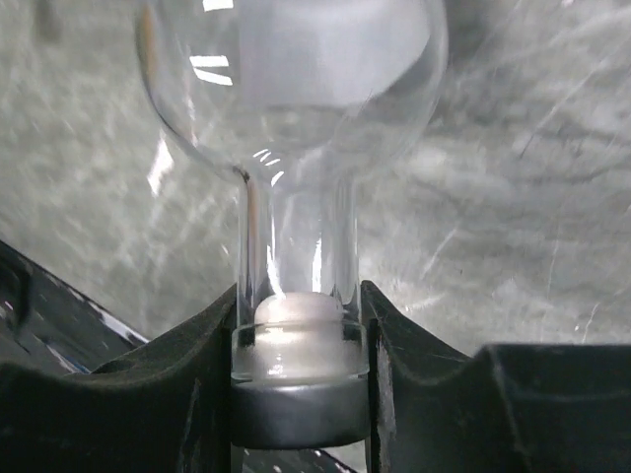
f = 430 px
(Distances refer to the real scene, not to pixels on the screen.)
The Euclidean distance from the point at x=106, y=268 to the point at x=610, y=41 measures 339 millimeters.
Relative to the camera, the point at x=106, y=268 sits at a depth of 332 millimeters.
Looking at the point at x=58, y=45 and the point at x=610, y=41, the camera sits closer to the point at x=610, y=41.
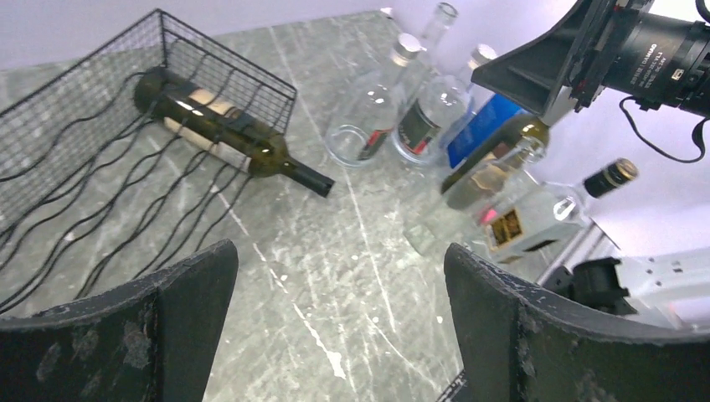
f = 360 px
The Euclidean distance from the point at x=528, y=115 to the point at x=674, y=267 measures 270 millimeters.
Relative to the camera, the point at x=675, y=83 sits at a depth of 259 millimeters.
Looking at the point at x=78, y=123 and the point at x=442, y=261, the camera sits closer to the point at x=78, y=123.
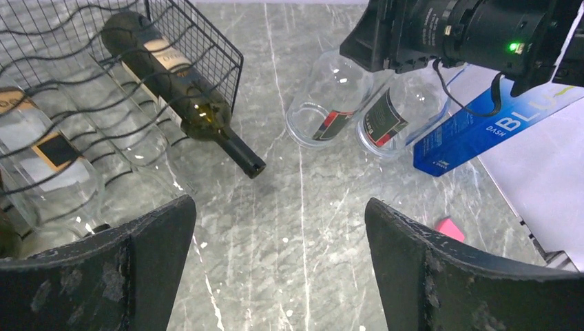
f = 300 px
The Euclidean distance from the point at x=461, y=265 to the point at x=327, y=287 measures 375 millimeters.
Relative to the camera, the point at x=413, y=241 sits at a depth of 92 millimeters.
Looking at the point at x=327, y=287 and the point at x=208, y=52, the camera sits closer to the point at x=327, y=287.
